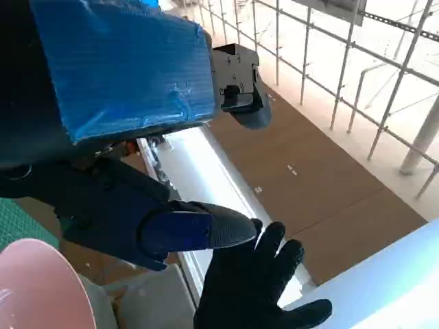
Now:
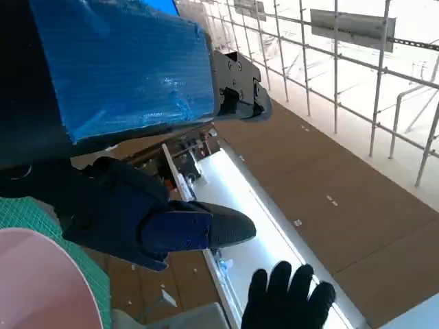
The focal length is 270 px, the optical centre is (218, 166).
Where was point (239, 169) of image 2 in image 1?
[205, 135]
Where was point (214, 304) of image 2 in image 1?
[173, 266]
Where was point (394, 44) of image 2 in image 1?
[364, 18]
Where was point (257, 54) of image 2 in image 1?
[229, 15]
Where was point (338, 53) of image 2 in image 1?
[310, 22]
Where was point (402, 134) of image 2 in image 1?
[361, 110]
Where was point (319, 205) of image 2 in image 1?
[279, 173]
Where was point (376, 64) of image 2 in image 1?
[345, 37]
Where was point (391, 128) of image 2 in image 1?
[352, 103]
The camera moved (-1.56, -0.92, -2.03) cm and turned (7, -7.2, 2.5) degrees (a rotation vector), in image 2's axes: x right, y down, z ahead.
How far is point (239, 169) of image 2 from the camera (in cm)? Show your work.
In image 1: (205, 135)
Lens distortion: small
With the camera's turn undone = (205, 135) rotated by (-7, 7.2, -2.5) degrees = (238, 168)
Disparity in x = 238 - 239 = -1 px, too small to triangulate
Depth ≈ 296.3 cm
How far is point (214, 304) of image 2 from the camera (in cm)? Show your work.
In image 1: (173, 266)
Lens distortion: small
With the camera's turn undone = (173, 266) rotated by (-7, 7.2, -2.5) degrees = (211, 305)
Disparity in x = 211 - 214 = -3 px, too small to triangulate
Depth ≈ 151.8 cm
